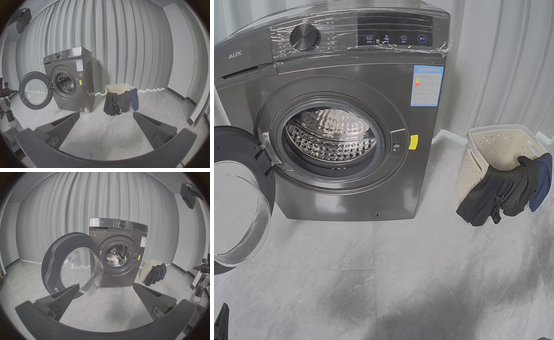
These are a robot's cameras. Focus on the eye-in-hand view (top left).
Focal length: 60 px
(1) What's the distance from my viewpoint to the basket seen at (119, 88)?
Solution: Close to 89.4 centimetres.
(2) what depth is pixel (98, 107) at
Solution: Maybe 88.9 centimetres.
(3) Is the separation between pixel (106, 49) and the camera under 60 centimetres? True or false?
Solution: False.
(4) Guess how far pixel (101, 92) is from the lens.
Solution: It's roughly 124.3 centimetres from the lens.
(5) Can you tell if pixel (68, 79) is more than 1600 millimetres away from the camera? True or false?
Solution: False.
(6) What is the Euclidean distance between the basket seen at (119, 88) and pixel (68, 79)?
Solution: I get 88.2 centimetres.
